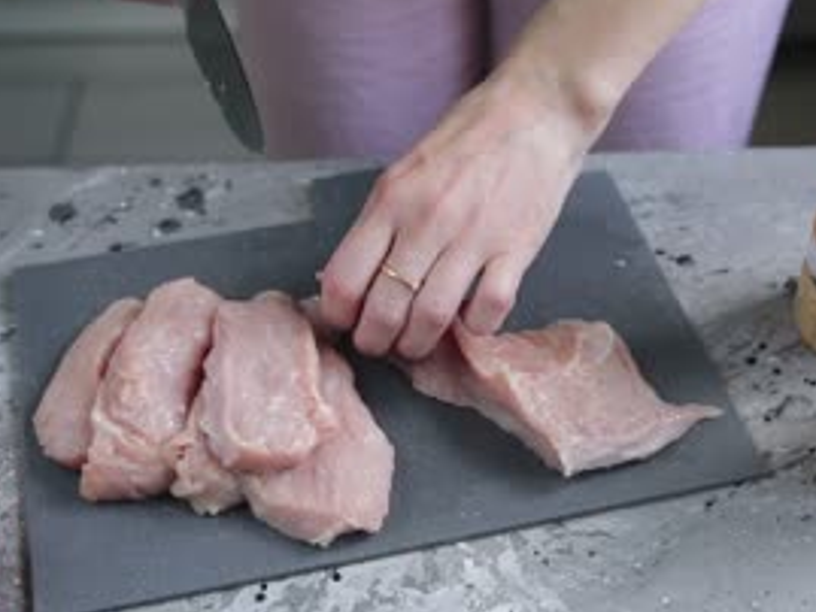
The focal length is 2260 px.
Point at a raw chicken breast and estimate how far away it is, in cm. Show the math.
Pixel: (559, 392)
Endpoints: (404, 365), (714, 416)
Size in pixels = √((714 − 404)² + (416 − 365)²) = 314 px
True size ≈ 13.0 cm
Distance from the camera = focal length × true size / size in pixels = 2260 × 13.0 / 314 = 93.6 cm
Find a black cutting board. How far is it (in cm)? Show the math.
Pixel: (423, 428)
Endpoints: (22, 465), (708, 362)
Size in pixels = √((708 − 22)² + (465 − 362)²) = 694 px
True size ≈ 28.5 cm
Distance from the camera = focal length × true size / size in pixels = 2260 × 28.5 / 694 = 92.8 cm
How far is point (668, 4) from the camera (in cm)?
95.5
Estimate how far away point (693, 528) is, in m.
0.902
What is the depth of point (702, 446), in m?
0.931
